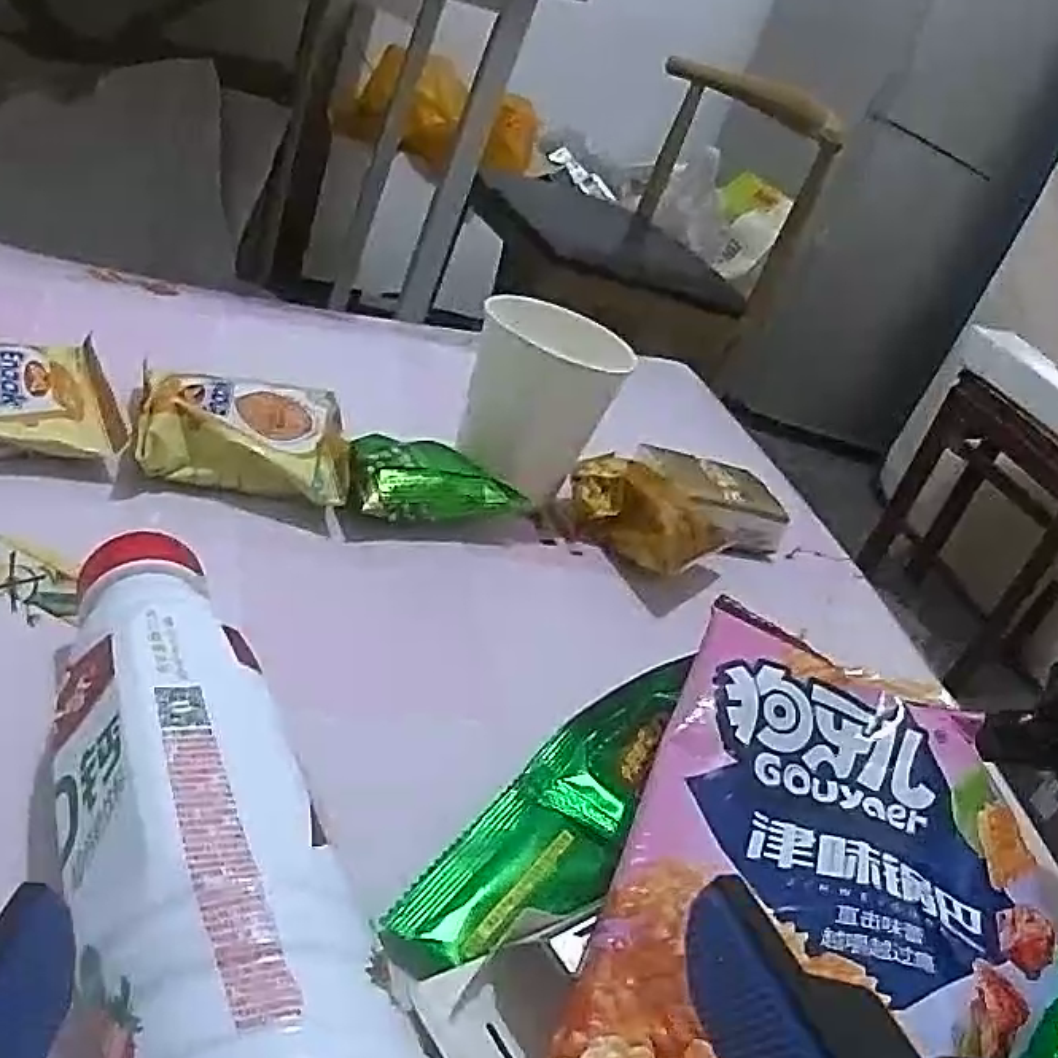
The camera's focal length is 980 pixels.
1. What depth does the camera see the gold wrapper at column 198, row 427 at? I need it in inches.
15 in.
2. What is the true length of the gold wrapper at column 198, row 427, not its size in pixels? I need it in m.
0.09 m.
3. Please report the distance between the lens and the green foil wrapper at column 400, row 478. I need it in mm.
390 mm.
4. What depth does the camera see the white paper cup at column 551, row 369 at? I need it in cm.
39 cm.
